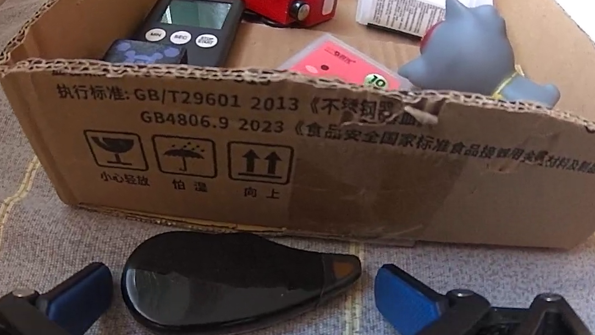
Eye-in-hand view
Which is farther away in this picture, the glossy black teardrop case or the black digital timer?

The black digital timer

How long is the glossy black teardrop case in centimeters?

Roughly 8.2 cm

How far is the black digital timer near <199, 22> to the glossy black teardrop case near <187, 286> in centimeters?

Roughly 14.0 cm

